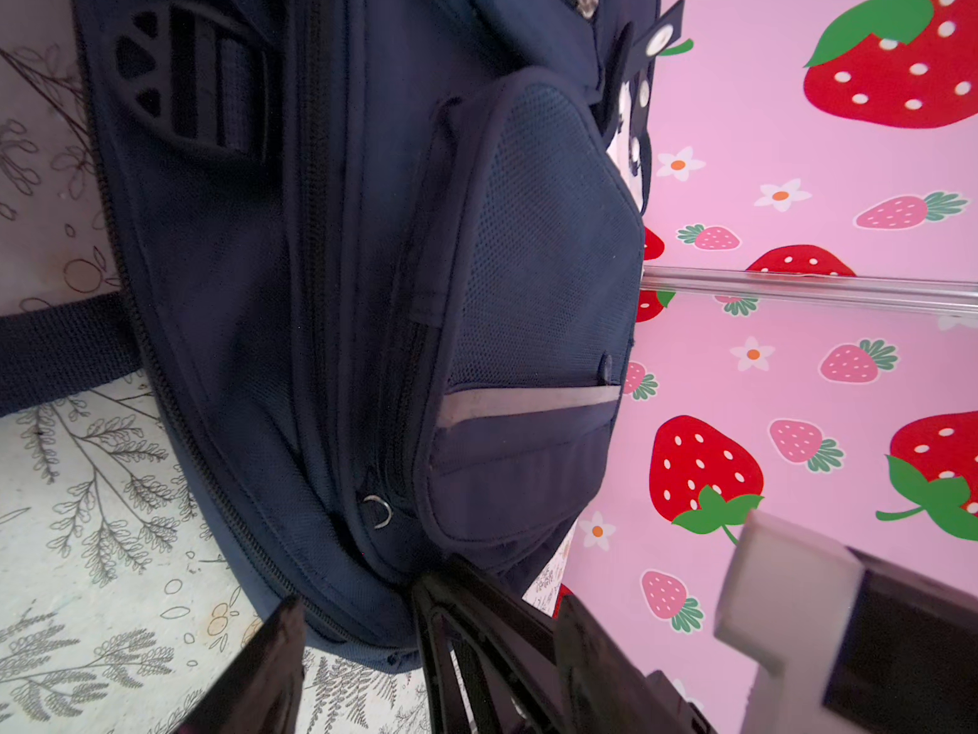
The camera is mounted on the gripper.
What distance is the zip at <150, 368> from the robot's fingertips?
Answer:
Approximately 0.098 m.
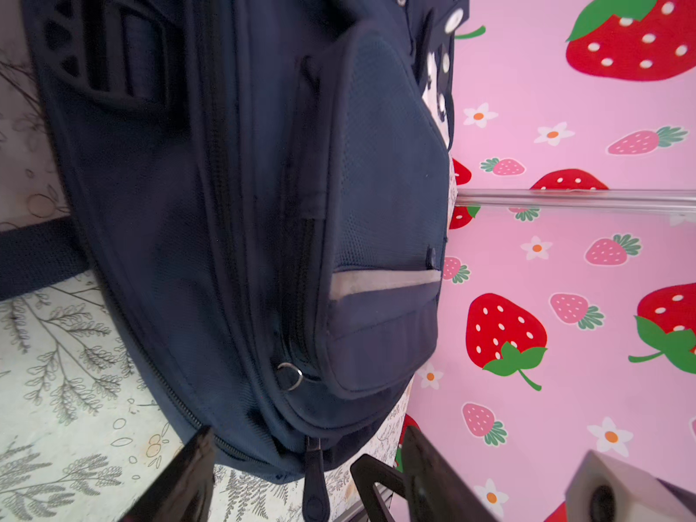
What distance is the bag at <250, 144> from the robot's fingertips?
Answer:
Approximately 0.106 m.
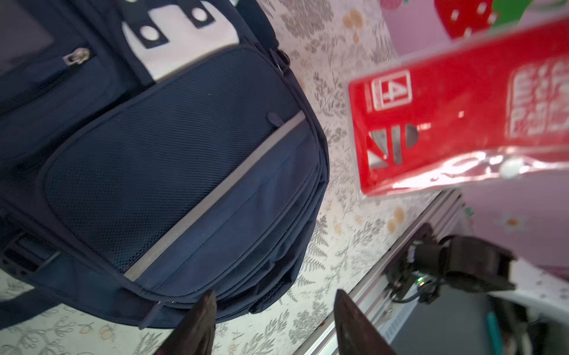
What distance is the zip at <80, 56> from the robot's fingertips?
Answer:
Approximately 0.242 m.
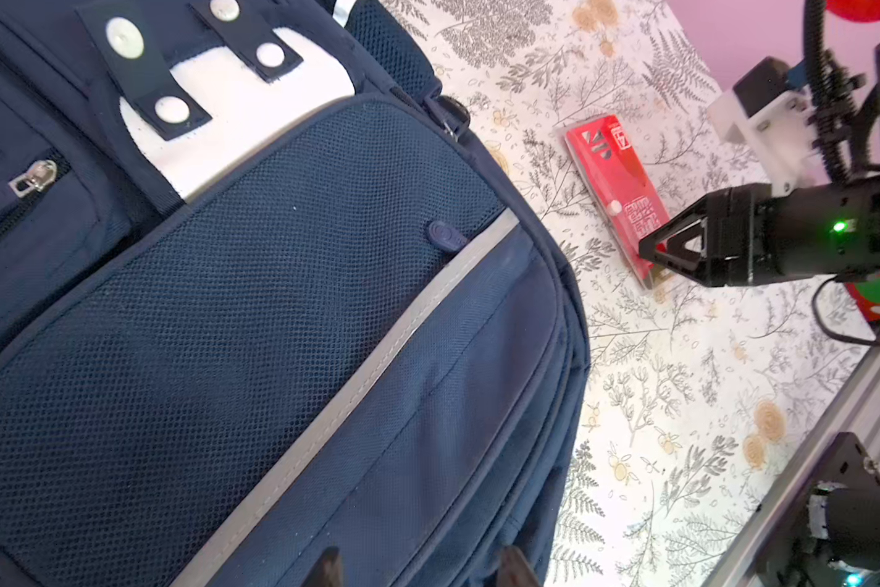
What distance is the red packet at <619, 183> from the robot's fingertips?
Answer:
Approximately 0.403 m.
